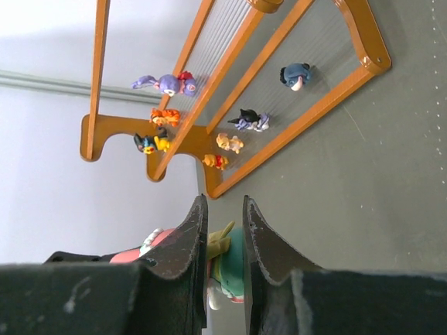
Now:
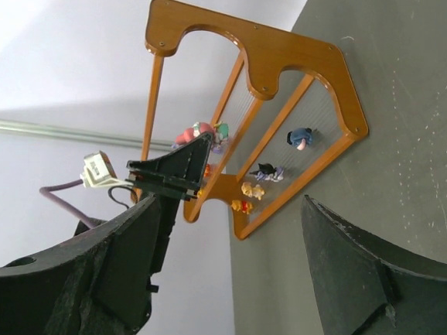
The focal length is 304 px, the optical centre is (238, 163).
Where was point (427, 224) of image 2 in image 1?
out of view
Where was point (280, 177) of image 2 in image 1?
[265, 126]
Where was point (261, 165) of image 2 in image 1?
[243, 112]
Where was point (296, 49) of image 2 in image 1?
out of view
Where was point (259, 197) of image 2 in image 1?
[237, 150]
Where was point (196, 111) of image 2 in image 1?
[156, 50]
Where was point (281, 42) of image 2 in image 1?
out of view
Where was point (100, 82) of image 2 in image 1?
[27, 5]
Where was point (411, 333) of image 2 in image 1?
on the gripper
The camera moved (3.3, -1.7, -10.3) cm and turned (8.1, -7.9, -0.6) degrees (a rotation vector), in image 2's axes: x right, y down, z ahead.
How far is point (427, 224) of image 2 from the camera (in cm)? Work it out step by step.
Same point in image 1: out of view, so can't triangulate
Estimated depth ≈ 32.1 cm
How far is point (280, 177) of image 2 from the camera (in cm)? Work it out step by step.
Same point in image 1: (265, 126)
Lens distortion: small
Without the rotation = (265, 126) rotated by (-8.1, 7.9, 0.6) degrees = (308, 169)
Disparity in x = 308 − 280 = 28 px
Pixels from centre = 308 − 238 = 70 px
Depth = (focal length × move right − pixels from centre × move ahead) / disparity = (304 × 3.3 − 70 × (-10.3)) / 28 = (1003.2 − (-721)) / 28 = 1724.2 / 28 = 61.6 cm
